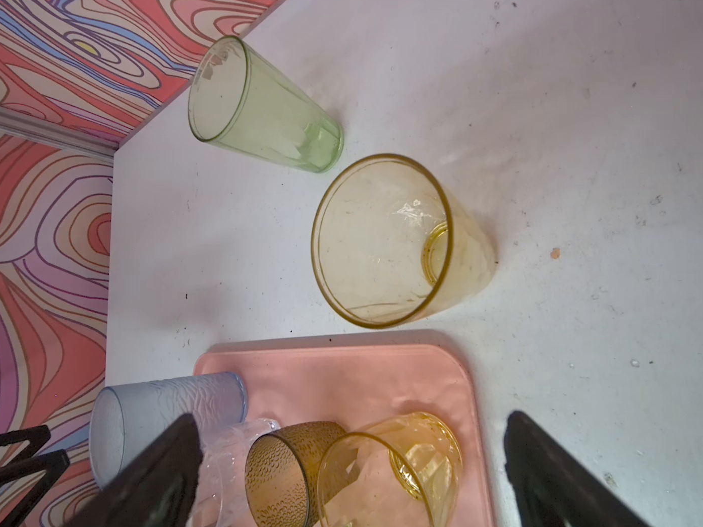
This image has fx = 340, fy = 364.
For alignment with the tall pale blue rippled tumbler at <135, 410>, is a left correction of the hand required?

yes

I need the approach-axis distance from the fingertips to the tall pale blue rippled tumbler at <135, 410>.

0.153 metres

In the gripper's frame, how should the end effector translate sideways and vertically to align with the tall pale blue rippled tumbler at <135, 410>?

0.191 metres left, then 0.187 metres down

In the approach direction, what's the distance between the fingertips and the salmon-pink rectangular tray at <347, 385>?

0.174 metres

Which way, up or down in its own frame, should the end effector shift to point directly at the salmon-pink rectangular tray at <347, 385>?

down

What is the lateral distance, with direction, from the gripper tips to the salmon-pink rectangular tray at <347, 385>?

0.004 metres right

